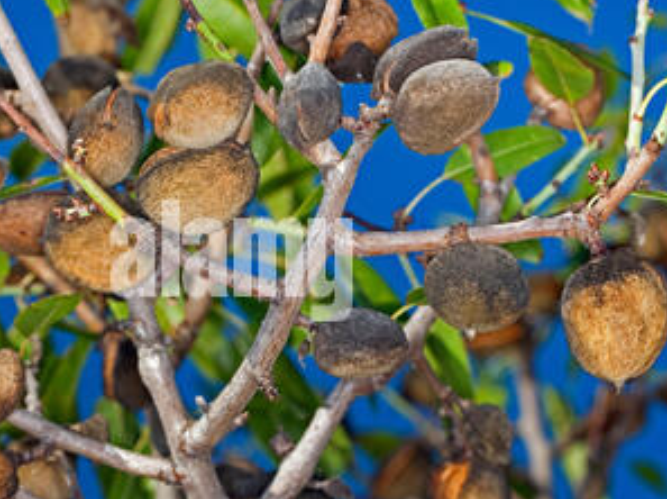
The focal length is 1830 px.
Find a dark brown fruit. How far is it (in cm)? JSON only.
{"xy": [616, 315], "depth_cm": 42.9}
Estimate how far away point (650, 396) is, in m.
0.732
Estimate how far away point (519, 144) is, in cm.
53.4
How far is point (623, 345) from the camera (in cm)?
43.0
